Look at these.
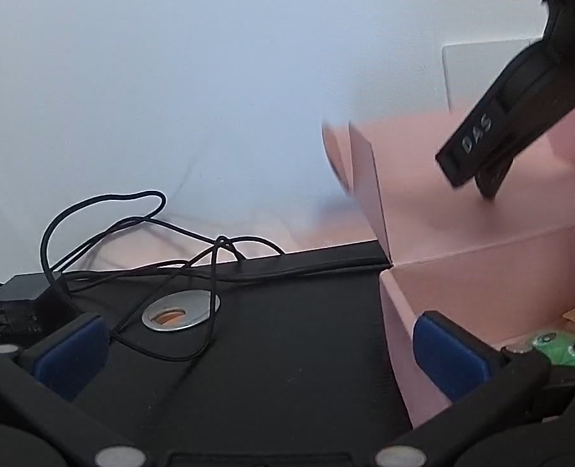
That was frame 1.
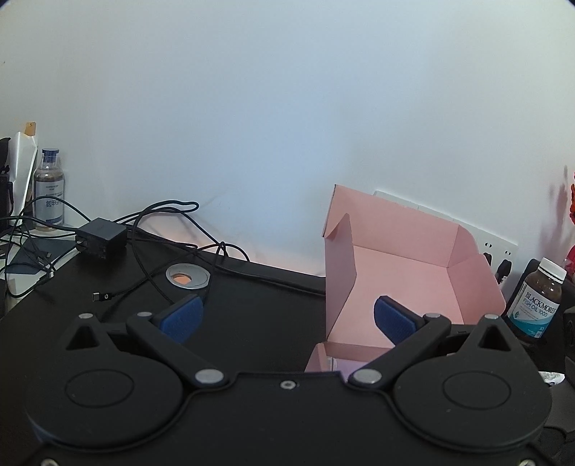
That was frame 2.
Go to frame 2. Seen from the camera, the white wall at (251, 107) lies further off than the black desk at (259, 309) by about 2.3 inches.
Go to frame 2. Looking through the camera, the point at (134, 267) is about 11.6 inches away.
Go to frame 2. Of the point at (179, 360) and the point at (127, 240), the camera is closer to the point at (179, 360).
